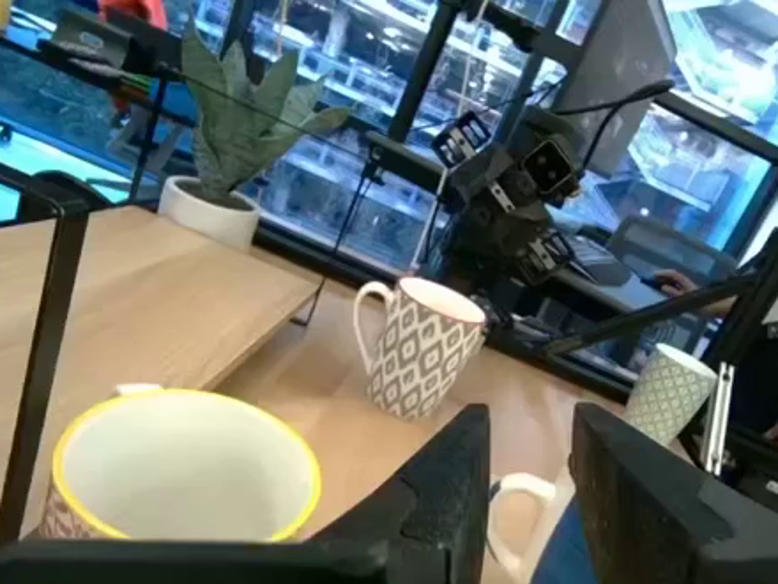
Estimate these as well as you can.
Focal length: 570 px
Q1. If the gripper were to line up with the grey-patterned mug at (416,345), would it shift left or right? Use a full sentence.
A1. Relative to the end effector, the grey-patterned mug at (416,345) falls on the left.

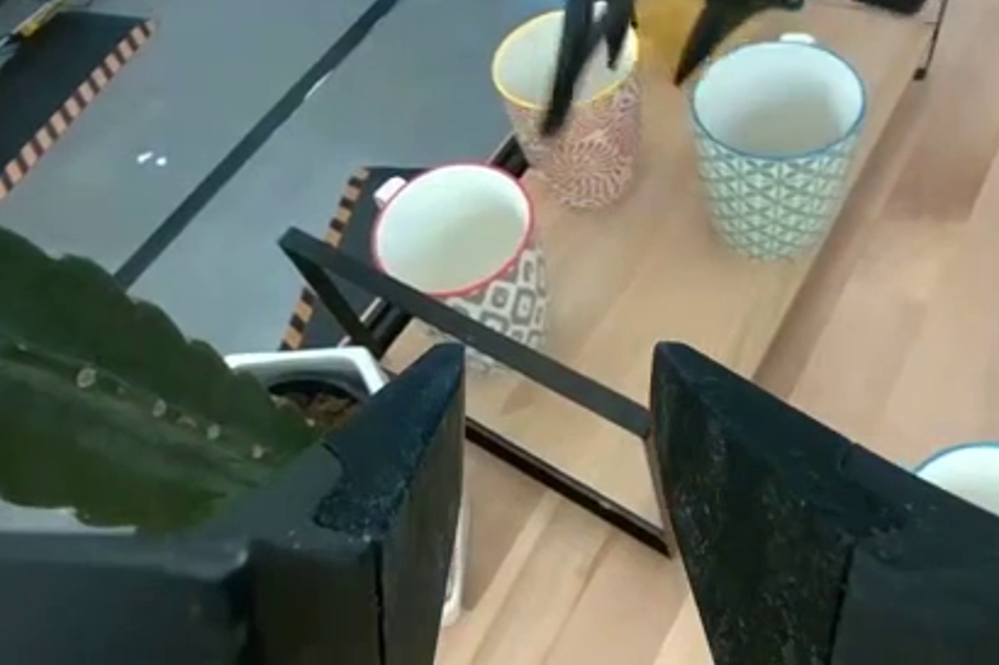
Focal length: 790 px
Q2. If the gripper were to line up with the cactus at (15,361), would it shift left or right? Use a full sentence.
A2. Relative to the end effector, the cactus at (15,361) falls on the left.

